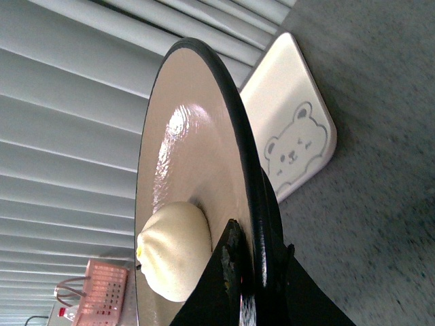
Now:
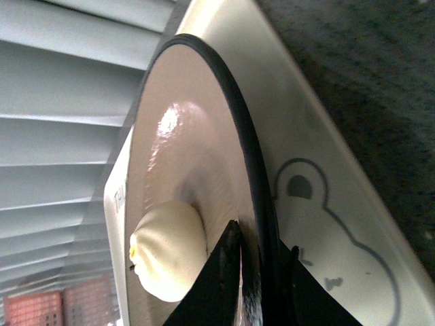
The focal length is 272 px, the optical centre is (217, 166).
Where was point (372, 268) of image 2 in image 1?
[321, 129]
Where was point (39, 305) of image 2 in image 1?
[111, 273]
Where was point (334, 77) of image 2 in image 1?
[321, 69]
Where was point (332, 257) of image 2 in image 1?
[310, 133]
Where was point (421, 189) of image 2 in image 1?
[338, 98]
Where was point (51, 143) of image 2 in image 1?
hidden
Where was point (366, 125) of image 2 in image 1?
[327, 83]
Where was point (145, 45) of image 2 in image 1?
[244, 71]
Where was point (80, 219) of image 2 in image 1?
hidden
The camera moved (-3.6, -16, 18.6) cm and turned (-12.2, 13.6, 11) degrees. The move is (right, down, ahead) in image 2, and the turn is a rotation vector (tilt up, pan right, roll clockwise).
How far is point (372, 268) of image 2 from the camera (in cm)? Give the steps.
Match in image 1: (321, 129)
Lens distortion: small
With the camera's turn undone = (321, 129) rotated by (12.2, -13.6, -11) degrees = (242, 58)
Shift in y = 58 − 268 = -210 px
Pixels from centre = 58 − 166 = -108 px
Depth = (focal length × move down − pixels from centre × move ahead) / shift = (272 × (-16) − (-108) × 18.6) / (-210) = (-4352 − (-2008.8)) / (-210) = -2343.2 / (-210) = 11.2 cm
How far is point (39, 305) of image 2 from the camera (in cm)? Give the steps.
Match in image 1: (111, 273)
Lens distortion: small
With the camera's turn undone = (111, 273) rotated by (12.2, -13.6, -11) degrees = (58, 244)
Shift in y = 244 − 305 = -61 px
Pixels from centre = 244 − 166 = 78 px
Depth = (focal length × move down − pixels from centre × move ahead) / shift = (272 × (-16) − 78 × 18.6) / (-61) = (-4352 − 1450.8) / (-61) = -5802.8 / (-61) = 95.1 cm
